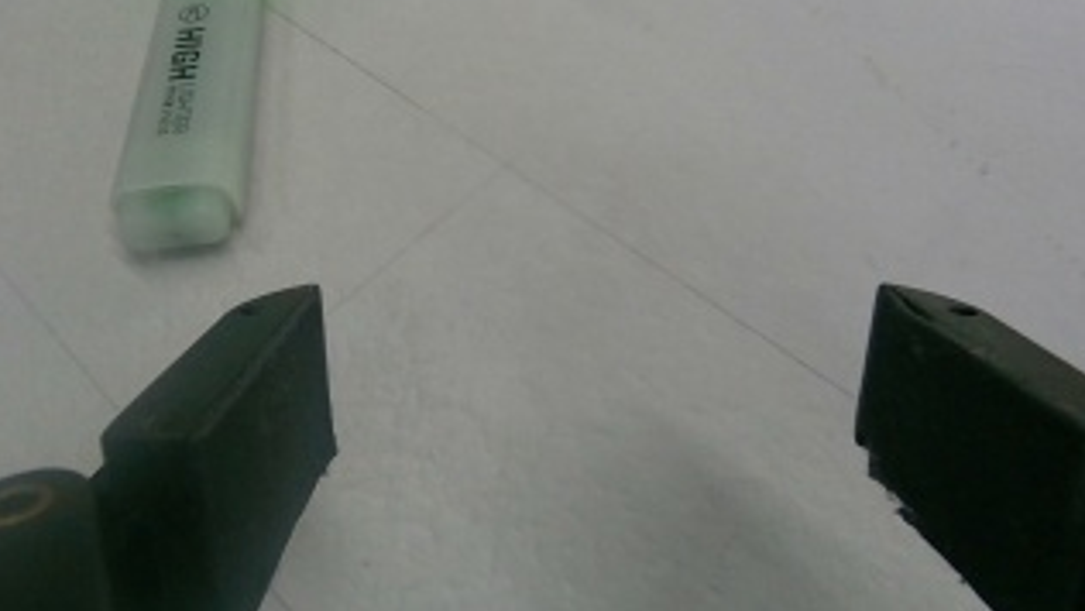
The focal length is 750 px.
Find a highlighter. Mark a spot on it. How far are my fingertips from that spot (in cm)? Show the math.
Where the fingertips would meet: at (586, 331), depth ≈ 11.2 cm
Highlighter: at (183, 176), depth ≈ 15.0 cm
Ahead = object depth − fingertip depth = 15.0 − 11.2 = 3.8 cm
Right of the fingertips ≈ -7.8 cm
Down from the fingertips ≈ -2.9 cm
Distance = √(ahead² + right² + down²) = √(3.8² + (-7.8)² + (-2.9)²) = 9.1 cm
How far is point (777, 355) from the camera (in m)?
0.144
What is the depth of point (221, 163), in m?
0.155
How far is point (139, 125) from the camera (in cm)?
16.0
